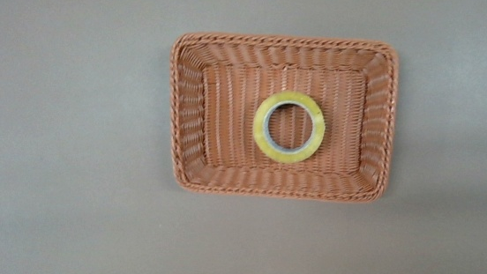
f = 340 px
<question>Please work out how wide the tape at pixel (288, 127) is. Answer in inches. Tell me briefly.</question>
<answer>Looks like 4.4 inches.</answer>
<question>What's the range from the camera to the tape at pixel (288, 127)? Answer in inches. Tell me briefly.</question>
<answer>I'd estimate 23.1 inches.</answer>
<question>Where along the depth axis is the basket at pixel (282, 188), counting from the camera? Answer in inches. Tell me briefly.</question>
<answer>It's 22.1 inches away.</answer>
